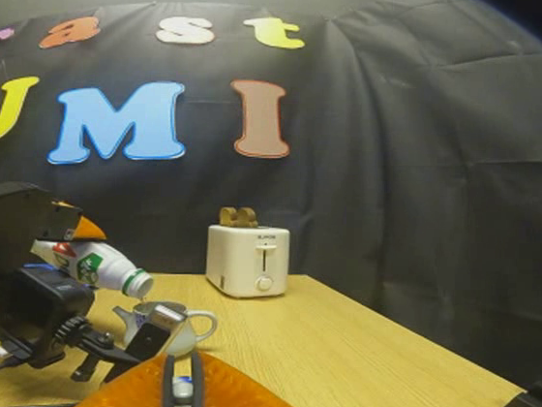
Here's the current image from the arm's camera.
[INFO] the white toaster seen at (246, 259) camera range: 55.3 centimetres
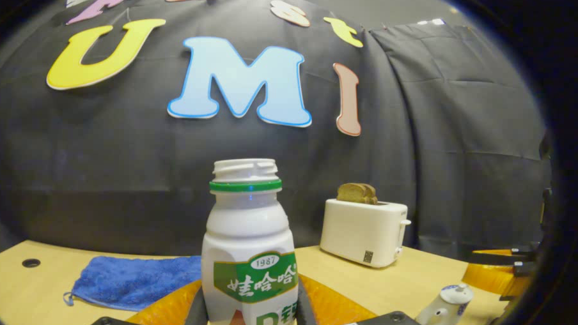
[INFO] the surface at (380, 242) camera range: 42.0 centimetres
